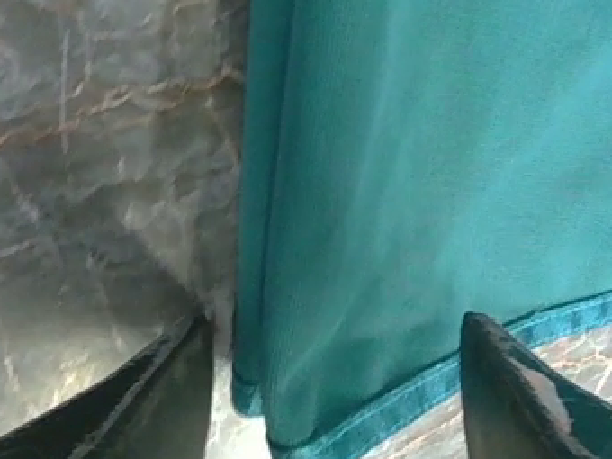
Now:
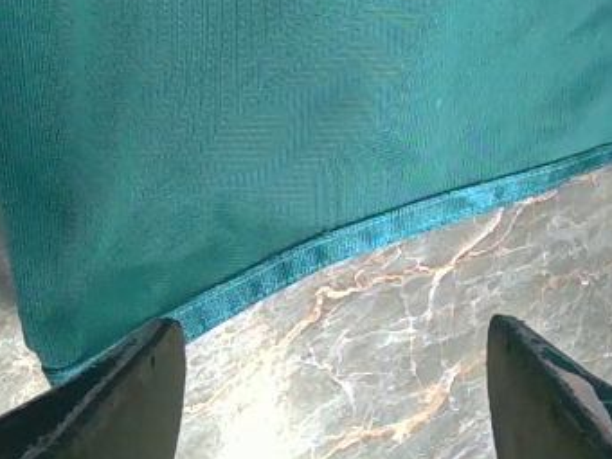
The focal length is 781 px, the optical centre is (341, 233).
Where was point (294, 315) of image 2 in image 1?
hidden
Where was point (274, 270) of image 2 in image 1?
hidden
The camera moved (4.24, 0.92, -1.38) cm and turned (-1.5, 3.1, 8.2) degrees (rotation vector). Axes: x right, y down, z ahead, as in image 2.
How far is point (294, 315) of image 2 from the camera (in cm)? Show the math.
Match in image 1: hidden, so can't triangulate
Depth ≈ 22.5 cm
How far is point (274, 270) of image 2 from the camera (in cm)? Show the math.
Match in image 1: hidden, so can't triangulate
Depth ≈ 20.4 cm
